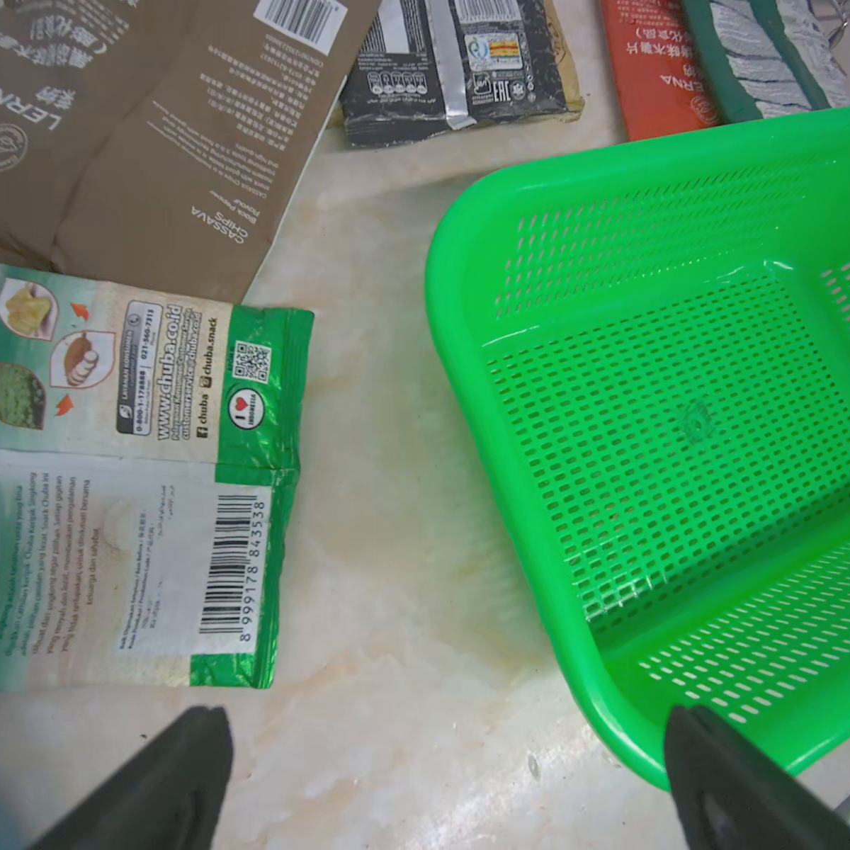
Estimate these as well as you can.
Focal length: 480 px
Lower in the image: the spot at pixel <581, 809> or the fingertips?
The spot at pixel <581, 809>.

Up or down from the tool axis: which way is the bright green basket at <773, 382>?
Down.

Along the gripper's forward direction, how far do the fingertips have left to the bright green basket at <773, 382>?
25.7 centimetres.

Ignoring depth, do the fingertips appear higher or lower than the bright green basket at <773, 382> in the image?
Lower.

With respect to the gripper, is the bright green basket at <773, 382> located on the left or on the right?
Right.

